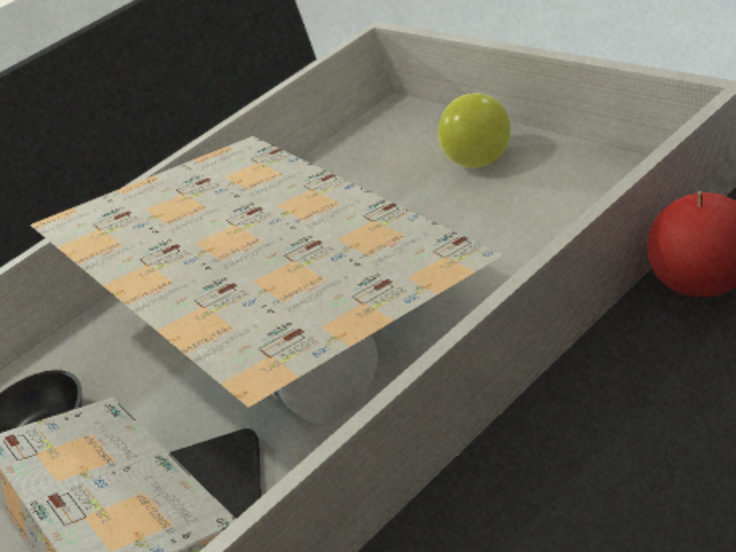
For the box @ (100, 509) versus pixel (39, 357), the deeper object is pixel (39, 357).
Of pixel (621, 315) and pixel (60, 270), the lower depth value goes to pixel (621, 315).
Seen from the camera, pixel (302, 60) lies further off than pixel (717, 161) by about 0.607 meters.
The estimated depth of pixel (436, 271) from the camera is 0.556 meters.
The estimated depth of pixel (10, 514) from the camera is 0.509 meters.
